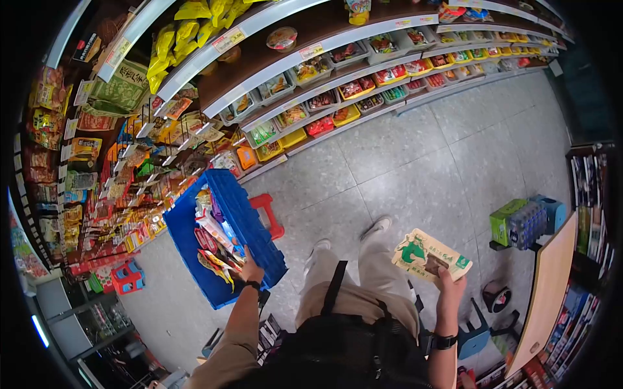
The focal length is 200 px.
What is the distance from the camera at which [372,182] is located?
1.416 meters

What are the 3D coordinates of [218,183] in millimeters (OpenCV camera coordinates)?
(-436, -71, 831)

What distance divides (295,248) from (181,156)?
1.123 m

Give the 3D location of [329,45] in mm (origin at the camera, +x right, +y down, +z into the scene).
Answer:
(42, -456, 467)

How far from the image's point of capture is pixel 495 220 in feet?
3.804

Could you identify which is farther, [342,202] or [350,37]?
[342,202]

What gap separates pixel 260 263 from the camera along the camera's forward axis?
2.700ft

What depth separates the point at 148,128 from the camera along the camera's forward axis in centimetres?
48.1

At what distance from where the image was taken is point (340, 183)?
146.3 cm

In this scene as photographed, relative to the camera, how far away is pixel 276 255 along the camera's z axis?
3.113 ft

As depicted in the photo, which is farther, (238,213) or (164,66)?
(238,213)

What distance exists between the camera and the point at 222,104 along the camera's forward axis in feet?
1.800

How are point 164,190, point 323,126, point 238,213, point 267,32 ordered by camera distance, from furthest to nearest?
1. point 164,190
2. point 323,126
3. point 238,213
4. point 267,32

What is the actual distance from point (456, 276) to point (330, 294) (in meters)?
0.336

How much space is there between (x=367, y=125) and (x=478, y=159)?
0.996 metres

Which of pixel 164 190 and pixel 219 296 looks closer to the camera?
pixel 219 296

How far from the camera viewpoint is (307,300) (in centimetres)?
52.7

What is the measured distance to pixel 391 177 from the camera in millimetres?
1392

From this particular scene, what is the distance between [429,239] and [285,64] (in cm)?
60.4

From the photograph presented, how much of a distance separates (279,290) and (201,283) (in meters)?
0.915

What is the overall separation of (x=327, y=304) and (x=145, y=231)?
2304mm

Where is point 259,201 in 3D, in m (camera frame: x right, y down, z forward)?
(-0.439, 0.019, 1.543)

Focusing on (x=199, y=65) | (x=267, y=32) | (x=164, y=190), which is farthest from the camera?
(x=164, y=190)
